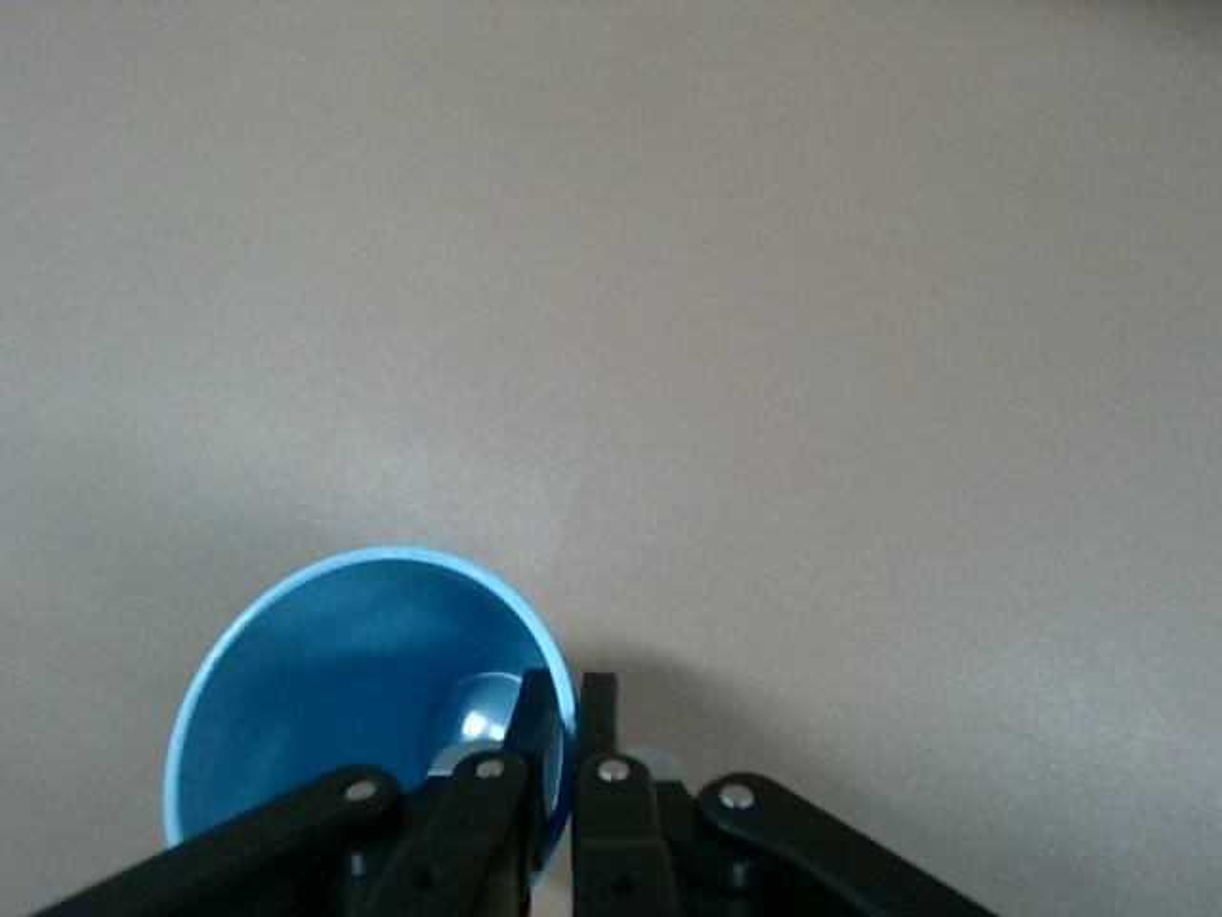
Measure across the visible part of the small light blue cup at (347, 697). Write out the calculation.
Physical span: about 7.5 cm
Edges: (190, 690), (575, 708)
Apparent span = sqrt((575 - 190)^2 + (708 - 690)^2) = 385 px
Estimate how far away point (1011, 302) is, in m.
0.266
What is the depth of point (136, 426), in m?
0.289
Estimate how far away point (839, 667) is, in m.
0.244
